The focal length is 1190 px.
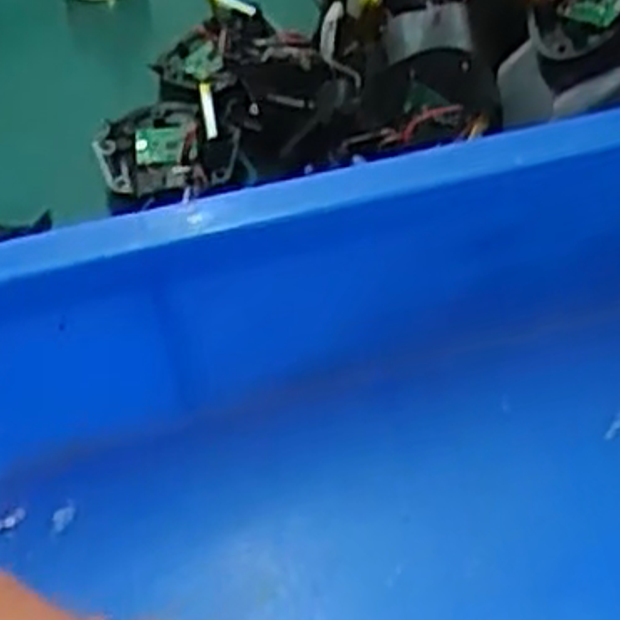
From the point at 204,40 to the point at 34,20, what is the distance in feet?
0.423

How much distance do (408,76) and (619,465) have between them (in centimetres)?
15.1

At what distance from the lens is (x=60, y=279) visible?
0.354 metres

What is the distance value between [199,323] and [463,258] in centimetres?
8.3

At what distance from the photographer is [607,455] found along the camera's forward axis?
374 millimetres

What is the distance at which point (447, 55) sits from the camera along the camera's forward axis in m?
0.407

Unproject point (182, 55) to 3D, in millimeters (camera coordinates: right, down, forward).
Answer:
(-58, -116, 547)

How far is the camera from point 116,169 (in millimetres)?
496

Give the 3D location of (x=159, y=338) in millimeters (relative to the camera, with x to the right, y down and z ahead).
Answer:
(-44, 8, 373)

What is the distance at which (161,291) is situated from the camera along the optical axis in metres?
0.361

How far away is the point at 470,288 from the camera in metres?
0.381

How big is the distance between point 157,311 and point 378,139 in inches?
3.62

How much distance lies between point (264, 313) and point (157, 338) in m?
0.032

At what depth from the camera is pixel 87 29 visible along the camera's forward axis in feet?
1.995

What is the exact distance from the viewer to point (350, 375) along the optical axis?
39.3cm

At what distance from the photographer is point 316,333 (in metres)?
0.380

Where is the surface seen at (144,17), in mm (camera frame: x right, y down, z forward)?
(-82, -144, 590)
